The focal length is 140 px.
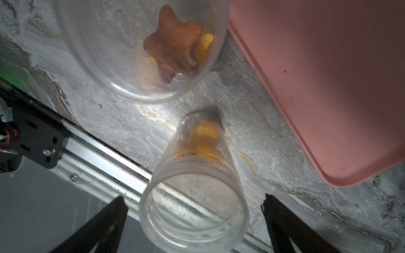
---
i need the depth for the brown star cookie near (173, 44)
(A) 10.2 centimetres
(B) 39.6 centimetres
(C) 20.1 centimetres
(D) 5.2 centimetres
A
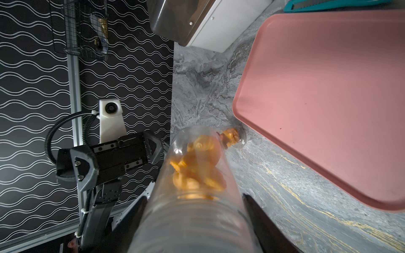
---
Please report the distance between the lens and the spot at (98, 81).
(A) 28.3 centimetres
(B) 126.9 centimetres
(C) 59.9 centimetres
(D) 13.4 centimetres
C
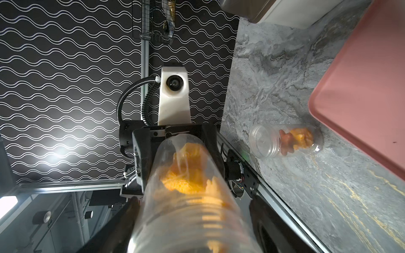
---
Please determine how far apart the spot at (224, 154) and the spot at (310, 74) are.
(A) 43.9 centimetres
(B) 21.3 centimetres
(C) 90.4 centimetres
A
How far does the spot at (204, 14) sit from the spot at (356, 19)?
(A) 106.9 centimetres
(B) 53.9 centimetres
B
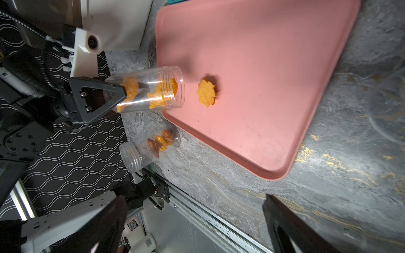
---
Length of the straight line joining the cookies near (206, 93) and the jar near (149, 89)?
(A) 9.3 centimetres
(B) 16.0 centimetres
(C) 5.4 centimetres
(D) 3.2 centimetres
A
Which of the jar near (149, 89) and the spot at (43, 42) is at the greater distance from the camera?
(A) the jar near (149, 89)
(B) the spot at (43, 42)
B
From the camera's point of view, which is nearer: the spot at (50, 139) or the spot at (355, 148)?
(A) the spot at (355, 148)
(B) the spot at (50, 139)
A
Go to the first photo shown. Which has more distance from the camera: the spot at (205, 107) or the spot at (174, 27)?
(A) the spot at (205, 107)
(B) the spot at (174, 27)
A
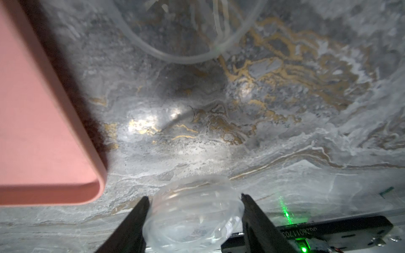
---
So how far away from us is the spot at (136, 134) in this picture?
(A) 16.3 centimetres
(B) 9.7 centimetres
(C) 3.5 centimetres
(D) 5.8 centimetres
B
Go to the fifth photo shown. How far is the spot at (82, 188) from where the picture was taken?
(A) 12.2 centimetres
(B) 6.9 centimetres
A
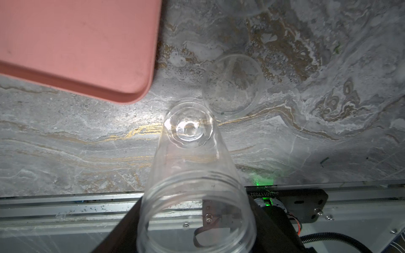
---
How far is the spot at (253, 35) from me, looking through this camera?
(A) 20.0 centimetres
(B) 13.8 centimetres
B
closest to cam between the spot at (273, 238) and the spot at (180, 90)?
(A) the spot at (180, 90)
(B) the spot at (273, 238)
B
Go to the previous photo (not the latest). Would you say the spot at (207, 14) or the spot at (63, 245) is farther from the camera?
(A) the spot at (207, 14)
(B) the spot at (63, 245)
B
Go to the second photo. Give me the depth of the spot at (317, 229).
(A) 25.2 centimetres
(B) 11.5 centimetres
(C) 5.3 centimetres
A
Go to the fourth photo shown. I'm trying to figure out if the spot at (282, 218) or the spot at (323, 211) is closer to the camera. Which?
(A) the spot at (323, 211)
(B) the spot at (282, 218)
B
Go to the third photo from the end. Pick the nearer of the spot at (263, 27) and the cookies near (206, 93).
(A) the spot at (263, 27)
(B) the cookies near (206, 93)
A
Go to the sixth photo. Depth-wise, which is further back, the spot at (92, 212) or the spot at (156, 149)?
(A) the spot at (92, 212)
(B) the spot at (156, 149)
A
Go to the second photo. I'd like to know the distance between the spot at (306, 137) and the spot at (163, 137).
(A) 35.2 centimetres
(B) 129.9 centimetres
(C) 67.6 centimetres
C
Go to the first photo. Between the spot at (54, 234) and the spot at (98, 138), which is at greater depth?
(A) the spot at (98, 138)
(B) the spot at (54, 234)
B
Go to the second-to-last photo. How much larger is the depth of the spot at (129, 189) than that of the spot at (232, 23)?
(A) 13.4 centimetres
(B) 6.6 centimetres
B
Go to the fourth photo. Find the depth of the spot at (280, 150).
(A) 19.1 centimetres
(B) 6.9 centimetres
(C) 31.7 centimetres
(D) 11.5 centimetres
A
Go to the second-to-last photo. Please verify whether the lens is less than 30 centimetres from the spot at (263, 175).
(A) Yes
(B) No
A
